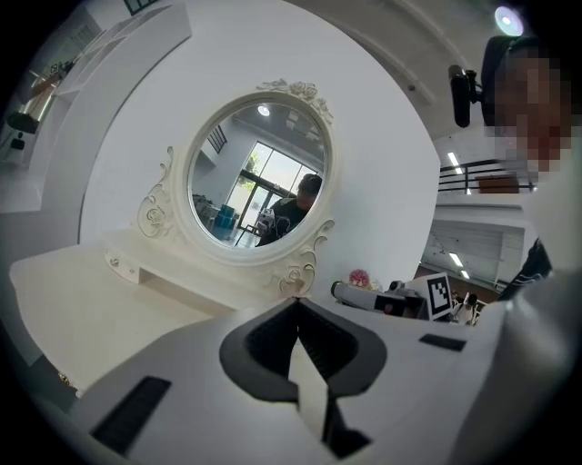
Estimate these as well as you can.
measured distance point [246, 327] to point [356, 203] (millimetres) = 539
estimated 3D distance, point [171, 192] to point [376, 275] (millimetres) = 872
point [236, 291] camera depth (millimetres) = 400
camera-to-point [289, 201] distance (millimetres) = 455
point [171, 192] camera range (millimetres) = 333
